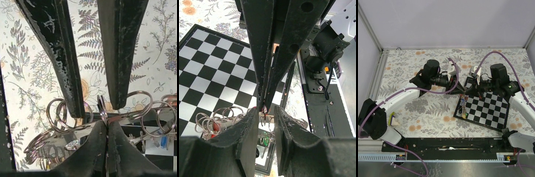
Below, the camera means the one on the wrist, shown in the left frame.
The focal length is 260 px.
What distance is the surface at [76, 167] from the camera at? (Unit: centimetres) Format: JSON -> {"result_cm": 8.1}
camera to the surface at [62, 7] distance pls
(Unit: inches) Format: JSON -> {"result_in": 3.8}
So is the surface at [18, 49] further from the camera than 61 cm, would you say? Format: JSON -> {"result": false}
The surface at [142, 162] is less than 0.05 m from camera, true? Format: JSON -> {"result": false}
